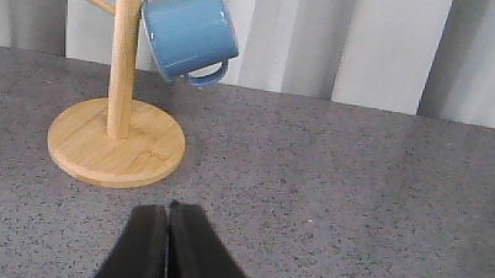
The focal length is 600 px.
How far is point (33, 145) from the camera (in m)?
0.57
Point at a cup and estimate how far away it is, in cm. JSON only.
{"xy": [189, 27], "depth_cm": 49.0}
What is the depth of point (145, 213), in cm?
10.7
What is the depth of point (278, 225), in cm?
51.8
